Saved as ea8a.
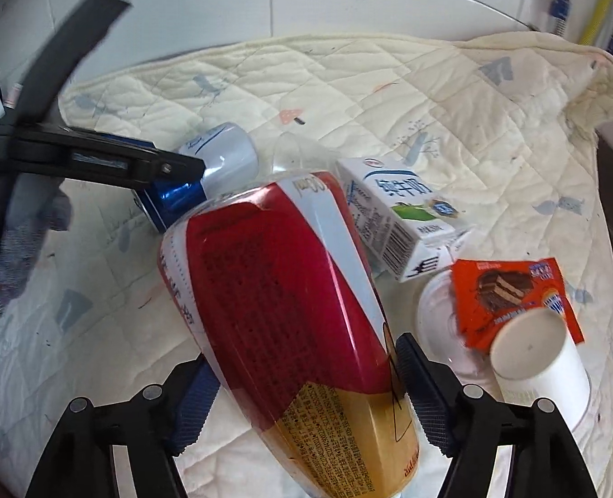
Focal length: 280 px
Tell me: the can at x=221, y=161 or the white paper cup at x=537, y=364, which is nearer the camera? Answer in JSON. {"estimate": "white paper cup"}
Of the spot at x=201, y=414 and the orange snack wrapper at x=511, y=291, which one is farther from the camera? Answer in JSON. {"estimate": "orange snack wrapper at x=511, y=291"}
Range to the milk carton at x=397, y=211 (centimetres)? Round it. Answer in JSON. {"estimate_cm": 17}
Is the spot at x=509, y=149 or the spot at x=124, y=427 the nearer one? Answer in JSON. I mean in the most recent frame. {"estimate": "spot at x=124, y=427"}
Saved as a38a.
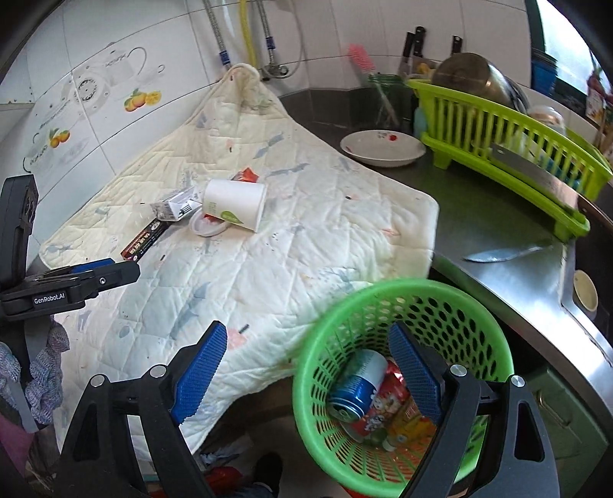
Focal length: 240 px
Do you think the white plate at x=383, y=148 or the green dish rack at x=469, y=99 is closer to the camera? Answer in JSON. {"estimate": "green dish rack"}
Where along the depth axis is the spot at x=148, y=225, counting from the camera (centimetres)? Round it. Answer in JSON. {"estimate_cm": 40}
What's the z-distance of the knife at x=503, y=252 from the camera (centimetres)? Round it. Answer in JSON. {"estimate_cm": 25}
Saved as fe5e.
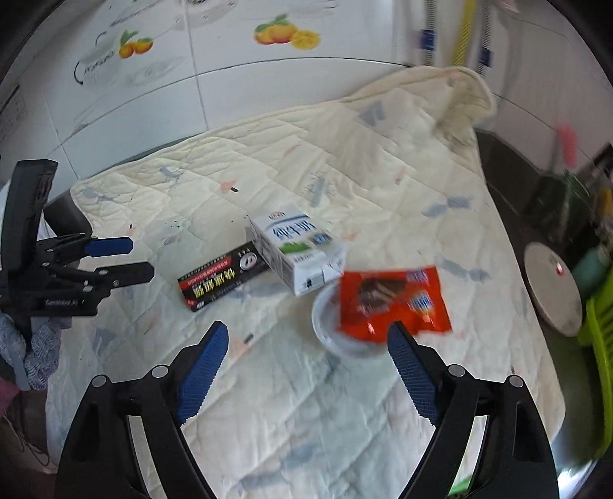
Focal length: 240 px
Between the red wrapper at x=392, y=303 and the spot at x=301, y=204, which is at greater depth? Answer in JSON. {"estimate": "spot at x=301, y=204"}
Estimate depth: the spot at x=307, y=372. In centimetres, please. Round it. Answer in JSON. {"estimate_cm": 21}
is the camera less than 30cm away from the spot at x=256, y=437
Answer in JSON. {"estimate": true}
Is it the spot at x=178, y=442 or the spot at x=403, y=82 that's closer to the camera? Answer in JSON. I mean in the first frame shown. {"estimate": "spot at x=178, y=442"}
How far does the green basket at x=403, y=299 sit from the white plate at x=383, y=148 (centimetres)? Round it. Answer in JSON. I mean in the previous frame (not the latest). {"estimate_cm": 36}
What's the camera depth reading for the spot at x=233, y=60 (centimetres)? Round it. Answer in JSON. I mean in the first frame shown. {"estimate_cm": 26}
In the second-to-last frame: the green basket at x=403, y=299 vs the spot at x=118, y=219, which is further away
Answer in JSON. {"estimate": "spot at x=118, y=219"}
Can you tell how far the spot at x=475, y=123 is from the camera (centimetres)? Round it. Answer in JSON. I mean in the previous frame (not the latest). {"estimate_cm": 27}
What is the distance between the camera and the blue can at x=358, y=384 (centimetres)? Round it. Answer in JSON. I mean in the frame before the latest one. {"estimate_cm": 29}
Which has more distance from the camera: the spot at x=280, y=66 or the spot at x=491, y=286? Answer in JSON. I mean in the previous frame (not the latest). {"estimate": "spot at x=280, y=66"}
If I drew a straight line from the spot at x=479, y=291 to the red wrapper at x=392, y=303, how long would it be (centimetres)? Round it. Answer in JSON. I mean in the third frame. {"estimate_cm": 16}
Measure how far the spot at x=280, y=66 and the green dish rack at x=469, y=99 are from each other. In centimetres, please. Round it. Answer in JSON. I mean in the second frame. {"estimate_cm": 48}
